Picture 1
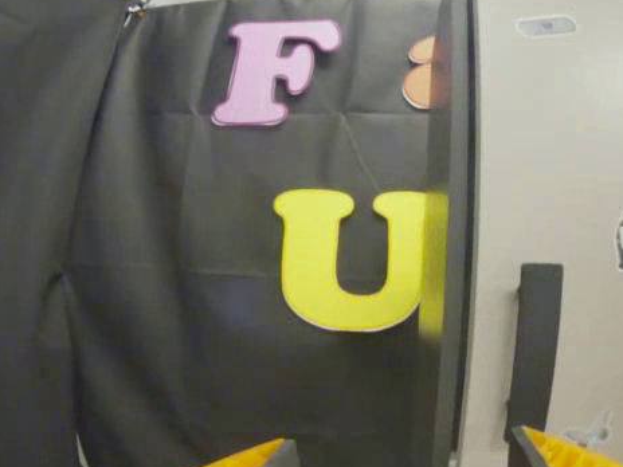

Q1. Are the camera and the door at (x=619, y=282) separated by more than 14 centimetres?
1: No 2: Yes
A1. 2

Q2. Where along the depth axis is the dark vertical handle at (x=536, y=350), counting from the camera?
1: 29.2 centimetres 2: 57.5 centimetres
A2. 1

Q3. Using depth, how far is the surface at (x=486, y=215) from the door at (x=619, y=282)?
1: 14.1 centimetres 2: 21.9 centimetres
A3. 1

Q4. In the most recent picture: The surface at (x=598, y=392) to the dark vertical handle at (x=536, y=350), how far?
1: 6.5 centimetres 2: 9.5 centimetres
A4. 2

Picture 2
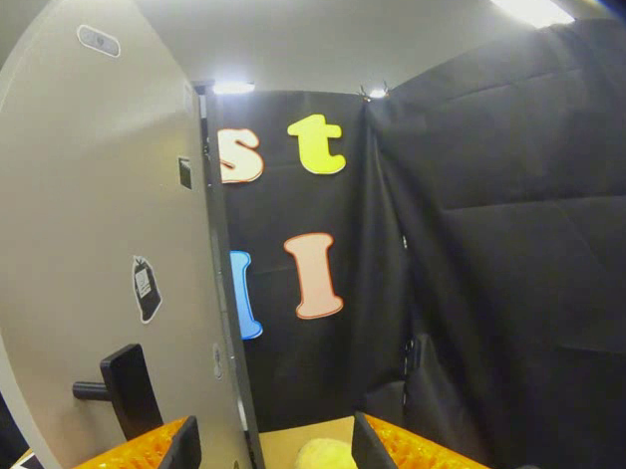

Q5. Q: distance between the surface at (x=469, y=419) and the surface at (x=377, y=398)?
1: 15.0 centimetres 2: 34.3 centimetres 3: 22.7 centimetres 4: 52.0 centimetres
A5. 2

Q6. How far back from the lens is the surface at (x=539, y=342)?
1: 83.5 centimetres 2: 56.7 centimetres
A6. 2

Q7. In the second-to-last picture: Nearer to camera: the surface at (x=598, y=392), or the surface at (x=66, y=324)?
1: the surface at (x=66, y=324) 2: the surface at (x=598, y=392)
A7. 2

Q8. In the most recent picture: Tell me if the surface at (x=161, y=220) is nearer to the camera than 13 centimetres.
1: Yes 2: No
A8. 2

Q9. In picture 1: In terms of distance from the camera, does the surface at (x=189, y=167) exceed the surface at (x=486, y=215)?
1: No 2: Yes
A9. 2

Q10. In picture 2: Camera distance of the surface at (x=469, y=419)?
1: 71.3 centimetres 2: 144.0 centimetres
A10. 1

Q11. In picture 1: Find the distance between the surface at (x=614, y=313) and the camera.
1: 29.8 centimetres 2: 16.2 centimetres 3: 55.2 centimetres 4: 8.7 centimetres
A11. 1

